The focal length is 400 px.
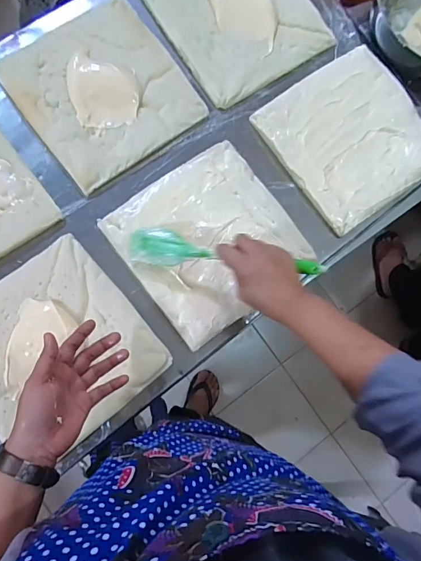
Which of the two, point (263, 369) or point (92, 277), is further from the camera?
point (263, 369)

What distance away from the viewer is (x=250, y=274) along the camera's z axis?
0.503 m

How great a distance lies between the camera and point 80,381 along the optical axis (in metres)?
0.460

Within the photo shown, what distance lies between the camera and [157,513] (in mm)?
251

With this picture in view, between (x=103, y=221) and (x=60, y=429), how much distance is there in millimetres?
327

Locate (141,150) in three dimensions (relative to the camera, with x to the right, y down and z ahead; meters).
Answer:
(-0.112, -0.207, 0.650)

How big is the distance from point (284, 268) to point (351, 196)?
0.871ft

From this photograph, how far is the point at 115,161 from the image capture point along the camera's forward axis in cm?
63.5

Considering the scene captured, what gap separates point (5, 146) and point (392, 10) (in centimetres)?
83.2

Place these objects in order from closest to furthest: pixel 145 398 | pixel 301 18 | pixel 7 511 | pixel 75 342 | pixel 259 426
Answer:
1. pixel 7 511
2. pixel 75 342
3. pixel 145 398
4. pixel 301 18
5. pixel 259 426

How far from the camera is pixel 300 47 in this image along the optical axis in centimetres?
73.3

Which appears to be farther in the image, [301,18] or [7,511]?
[301,18]

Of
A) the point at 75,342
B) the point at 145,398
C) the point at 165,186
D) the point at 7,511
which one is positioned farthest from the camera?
the point at 165,186

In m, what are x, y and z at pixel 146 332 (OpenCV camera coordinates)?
(-0.097, 0.080, 0.587)

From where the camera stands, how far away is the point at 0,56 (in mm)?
645

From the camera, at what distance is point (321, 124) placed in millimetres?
701

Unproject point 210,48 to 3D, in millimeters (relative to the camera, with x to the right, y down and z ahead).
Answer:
(-2, -394, 709)

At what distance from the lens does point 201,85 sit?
2.295 feet

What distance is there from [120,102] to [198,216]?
8.79 inches

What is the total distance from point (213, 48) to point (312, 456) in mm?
1276

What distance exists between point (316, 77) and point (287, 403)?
1.072 metres

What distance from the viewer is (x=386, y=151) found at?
71.8cm

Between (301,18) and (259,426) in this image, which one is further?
(259,426)
